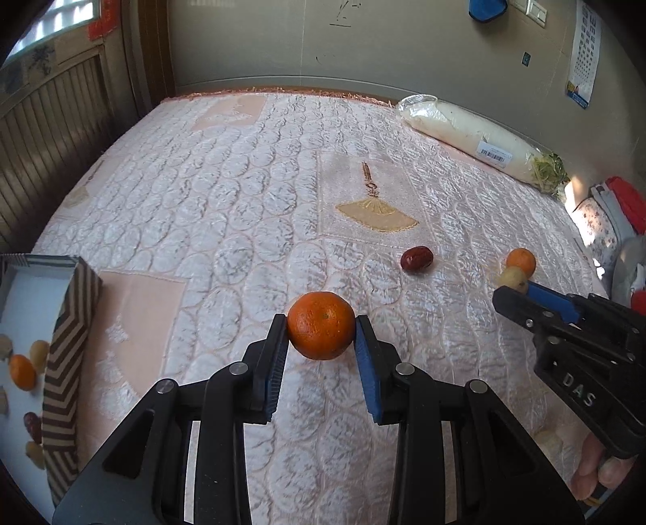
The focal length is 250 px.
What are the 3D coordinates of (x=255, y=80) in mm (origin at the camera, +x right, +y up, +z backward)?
(-173, 495, -522)

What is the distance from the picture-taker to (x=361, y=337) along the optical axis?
10.6cm

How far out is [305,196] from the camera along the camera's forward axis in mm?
222

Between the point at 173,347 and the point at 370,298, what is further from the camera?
the point at 370,298

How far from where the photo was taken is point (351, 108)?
37.0 cm

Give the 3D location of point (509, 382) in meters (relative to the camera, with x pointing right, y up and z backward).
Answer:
(0.146, -0.091, -0.134)

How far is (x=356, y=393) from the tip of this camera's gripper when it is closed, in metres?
0.05

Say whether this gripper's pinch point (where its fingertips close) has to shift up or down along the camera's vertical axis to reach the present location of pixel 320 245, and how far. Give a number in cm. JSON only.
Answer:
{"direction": "up", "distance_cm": 4.9}

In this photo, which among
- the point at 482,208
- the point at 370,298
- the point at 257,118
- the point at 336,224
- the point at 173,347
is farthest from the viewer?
the point at 257,118

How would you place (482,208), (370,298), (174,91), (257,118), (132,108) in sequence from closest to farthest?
(370,298)
(482,208)
(257,118)
(132,108)
(174,91)

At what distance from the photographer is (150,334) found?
0.14 m

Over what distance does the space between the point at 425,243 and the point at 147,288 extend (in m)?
0.23

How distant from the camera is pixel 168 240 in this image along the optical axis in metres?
0.18

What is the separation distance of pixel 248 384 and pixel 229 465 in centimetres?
3.5

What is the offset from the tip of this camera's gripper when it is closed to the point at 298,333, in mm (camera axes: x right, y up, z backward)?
(-9, 4, 21)

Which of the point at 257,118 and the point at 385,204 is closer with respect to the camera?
the point at 385,204

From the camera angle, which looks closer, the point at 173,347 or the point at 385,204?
the point at 173,347

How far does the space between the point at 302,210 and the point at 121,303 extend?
170mm

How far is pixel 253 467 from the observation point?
0.10 meters

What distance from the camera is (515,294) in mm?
119

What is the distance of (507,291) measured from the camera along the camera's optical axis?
12.6 cm

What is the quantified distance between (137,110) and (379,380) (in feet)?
2.47

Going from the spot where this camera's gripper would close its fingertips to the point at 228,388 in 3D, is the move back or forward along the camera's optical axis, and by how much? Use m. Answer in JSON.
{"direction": "back", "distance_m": 0.062}

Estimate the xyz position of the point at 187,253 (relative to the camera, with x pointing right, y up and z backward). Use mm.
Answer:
(-103, 8, -175)

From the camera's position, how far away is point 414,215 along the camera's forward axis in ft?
0.74

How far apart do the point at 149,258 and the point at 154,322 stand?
0.06 m

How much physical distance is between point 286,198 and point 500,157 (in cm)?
33.3
